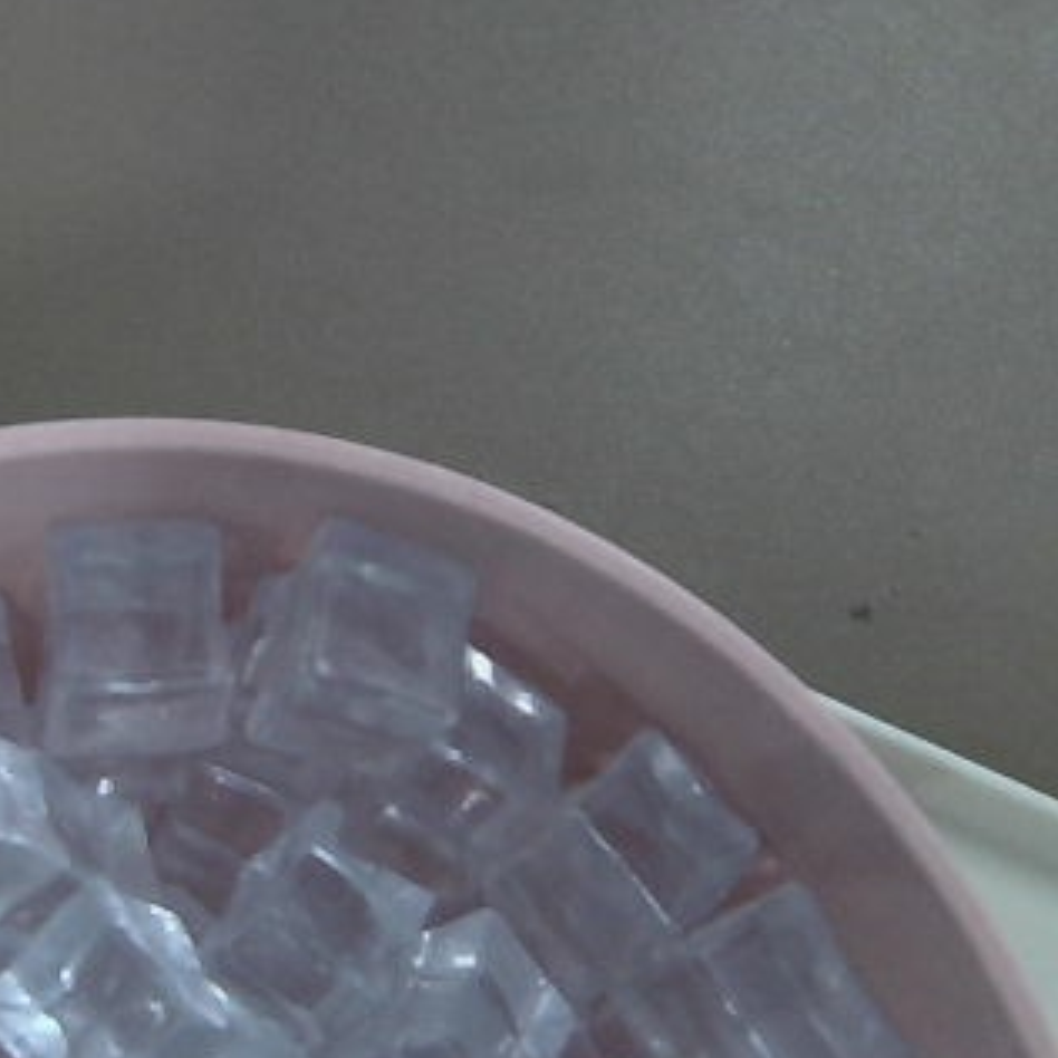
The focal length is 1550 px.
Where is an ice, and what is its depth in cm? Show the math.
Position in the image: (135, 641)
Endpoints: (48, 637), (225, 637)
Apparent size = 225 - 48 = 177 px
Real size ~ 2.2 cm
Depth = focal length * real size / apparent size = 1550 * 2.2 / 177 = 19.3 cm
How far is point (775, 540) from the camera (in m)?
0.270
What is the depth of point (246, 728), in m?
0.194
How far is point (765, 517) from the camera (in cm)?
27.0
